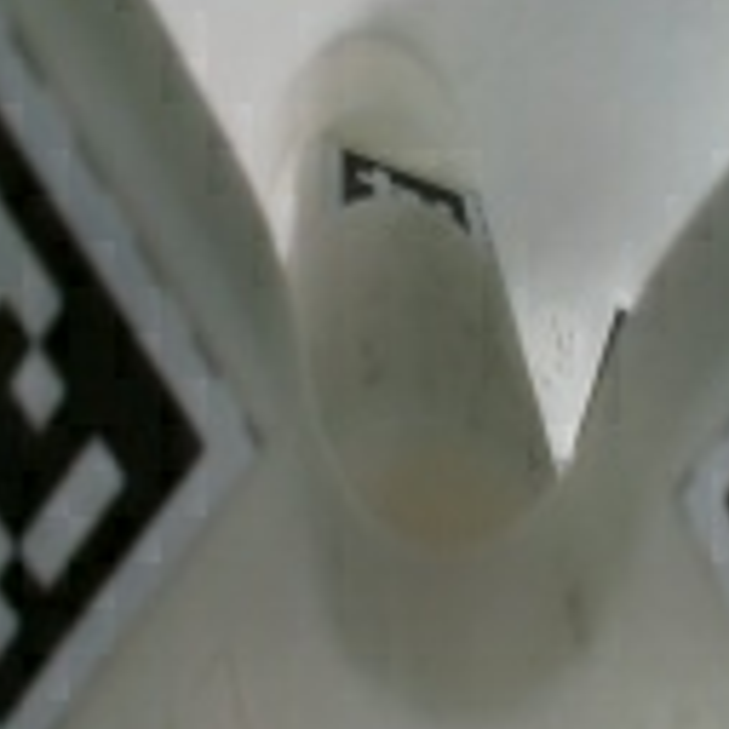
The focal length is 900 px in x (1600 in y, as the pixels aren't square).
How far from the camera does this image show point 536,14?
0.173 m

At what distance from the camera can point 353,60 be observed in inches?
6.61

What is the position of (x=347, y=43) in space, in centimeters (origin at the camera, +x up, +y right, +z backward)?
(3.4, -0.3, -17.1)

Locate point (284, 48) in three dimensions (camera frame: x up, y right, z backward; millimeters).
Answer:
(33, -15, -171)

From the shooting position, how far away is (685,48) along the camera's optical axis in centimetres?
17.5

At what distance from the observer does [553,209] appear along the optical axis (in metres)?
0.181

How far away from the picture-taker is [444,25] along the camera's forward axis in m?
0.172

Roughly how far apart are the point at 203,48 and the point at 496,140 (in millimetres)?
57

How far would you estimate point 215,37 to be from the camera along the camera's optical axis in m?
0.170

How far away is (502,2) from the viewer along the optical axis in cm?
17.2

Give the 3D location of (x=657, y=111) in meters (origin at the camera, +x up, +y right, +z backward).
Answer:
(0.029, 0.059, -0.177)

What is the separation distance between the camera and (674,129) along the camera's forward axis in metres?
0.178

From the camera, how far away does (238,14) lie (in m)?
0.169
